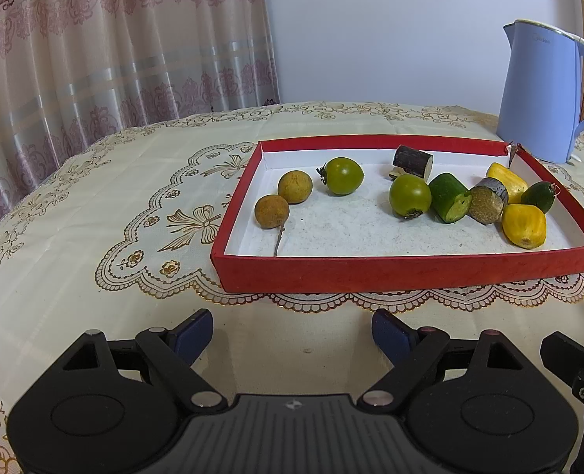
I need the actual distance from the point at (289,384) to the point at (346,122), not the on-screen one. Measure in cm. 40.5 centimeters
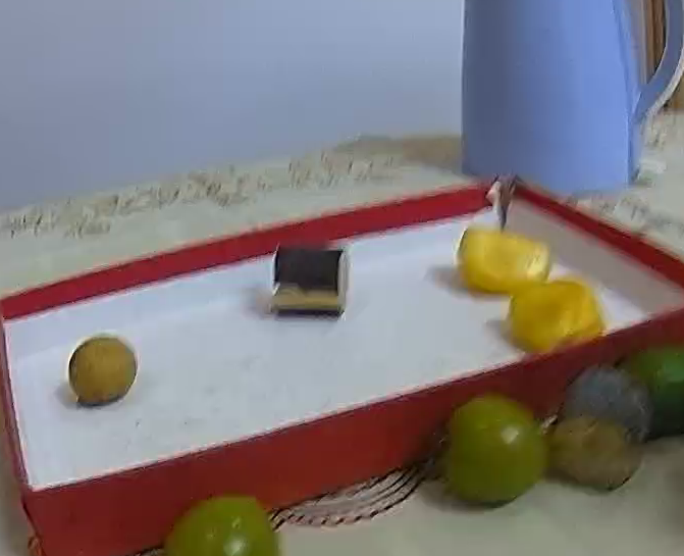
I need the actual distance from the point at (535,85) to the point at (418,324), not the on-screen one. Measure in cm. 29.5 centimeters
